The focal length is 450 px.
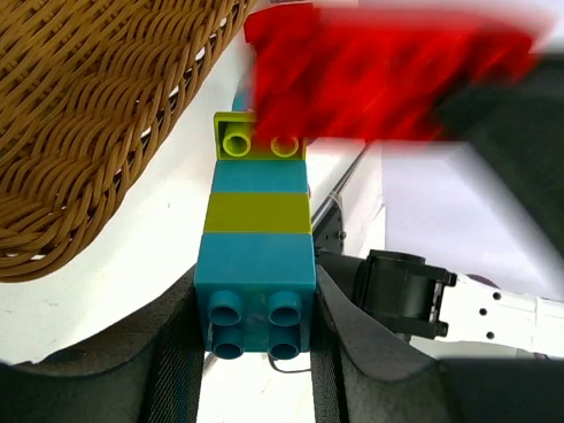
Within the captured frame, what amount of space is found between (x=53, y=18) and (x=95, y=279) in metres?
0.13

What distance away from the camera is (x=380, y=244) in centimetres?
79.5

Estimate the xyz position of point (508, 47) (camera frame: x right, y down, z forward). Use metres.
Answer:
(0.048, -0.035, 0.096)

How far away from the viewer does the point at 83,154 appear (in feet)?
0.59

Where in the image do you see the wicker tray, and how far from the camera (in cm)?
(47, 87), 19.6 cm

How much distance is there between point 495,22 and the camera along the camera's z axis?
9.6cm

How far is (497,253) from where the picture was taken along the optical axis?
72.9 centimetres

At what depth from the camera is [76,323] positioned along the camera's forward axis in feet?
0.78

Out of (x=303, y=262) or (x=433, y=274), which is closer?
(x=303, y=262)

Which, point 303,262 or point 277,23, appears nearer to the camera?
point 277,23

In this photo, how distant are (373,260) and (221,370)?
0.600 ft

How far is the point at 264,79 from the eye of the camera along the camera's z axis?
101 mm

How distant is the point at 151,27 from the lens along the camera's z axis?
0.737 feet

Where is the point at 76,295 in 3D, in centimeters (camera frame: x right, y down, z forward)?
(-10.9, 4.5, 23.6)

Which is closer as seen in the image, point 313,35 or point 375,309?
point 313,35

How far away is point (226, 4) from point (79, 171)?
0.11m

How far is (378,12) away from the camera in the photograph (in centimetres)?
9.5

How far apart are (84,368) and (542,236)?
0.10 metres
